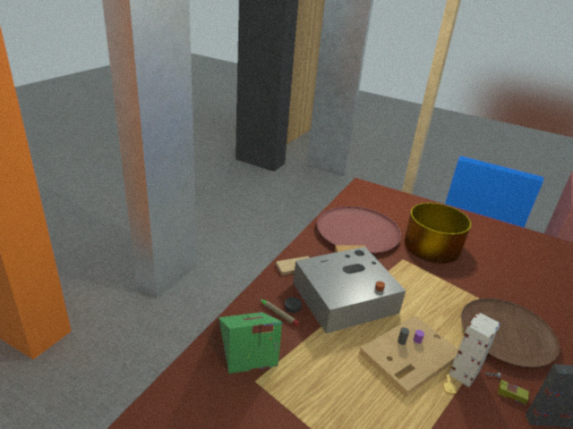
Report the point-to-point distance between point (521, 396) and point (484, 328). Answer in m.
0.172
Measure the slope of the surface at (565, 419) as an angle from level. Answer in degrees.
90
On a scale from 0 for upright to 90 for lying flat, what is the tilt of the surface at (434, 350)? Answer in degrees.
90
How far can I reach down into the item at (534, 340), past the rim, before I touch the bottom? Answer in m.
0.016
